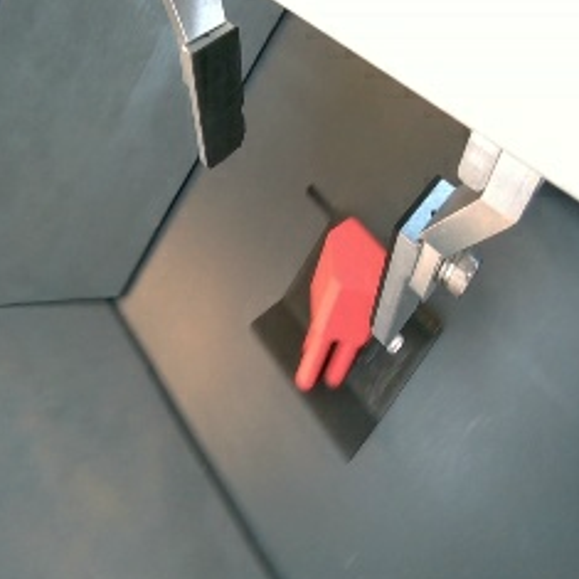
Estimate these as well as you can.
The range from the camera to point (x=222, y=314) is 0.39m.
The camera is separated from point (x=136, y=176) by 0.40m.
When point (x=99, y=301) and point (x=299, y=422) are compared by camera distance, the farther is point (x=99, y=301).
The distance of point (x=99, y=301) from point (x=222, y=314) is about 0.16m.
In the real scene, point (x=299, y=422) and point (x=356, y=158) are separated by 0.19m, point to point.
A straight line from point (x=181, y=484) to point (x=294, y=166) would be 0.26m long.
In this image, the depth of point (x=181, y=484) is roughly 0.36m.
